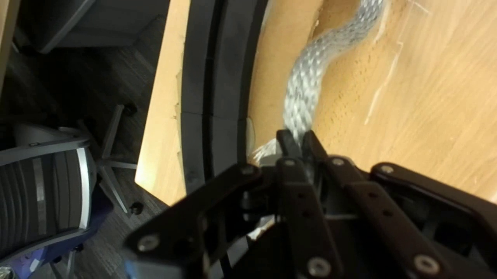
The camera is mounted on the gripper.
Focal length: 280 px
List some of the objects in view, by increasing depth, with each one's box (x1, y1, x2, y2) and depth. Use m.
1. black curved track: [181, 0, 268, 193], 0.242 m
2. office chair: [0, 124, 96, 266], 1.197 m

